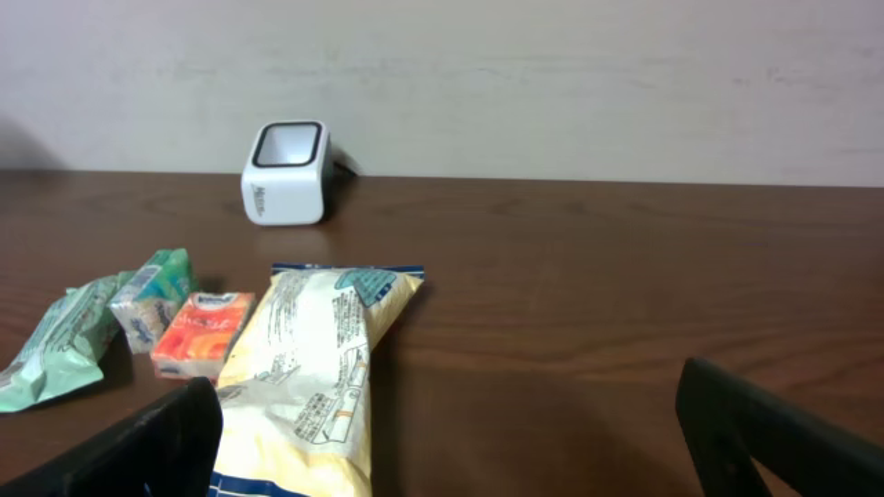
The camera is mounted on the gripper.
### What is the distance that the fingertips are from the green packet at column 53, row 367?
A. 136.5cm B. 66.4cm C. 32.3cm
C.

### The teal packet at column 148, row 301, left of the hand or right of it?
A. right B. left
B.

### How far is the chip bag at column 293, row 380 from my fingertips?
A. 5.8cm B. 10.6cm C. 19.5cm D. 3.2cm
C.

### Is the orange packet at column 188, row 352 further left than the gripper is?
A. Yes B. No
A.

### I need the approach-axis distance from the fingertips to the teal packet at column 148, row 301.
A. 39.3cm B. 20.4cm C. 10.6cm D. 75.6cm
B.

### gripper pushed 29cm where it points... still short of the orange packet at column 188, row 352?
A. Yes B. No
B.

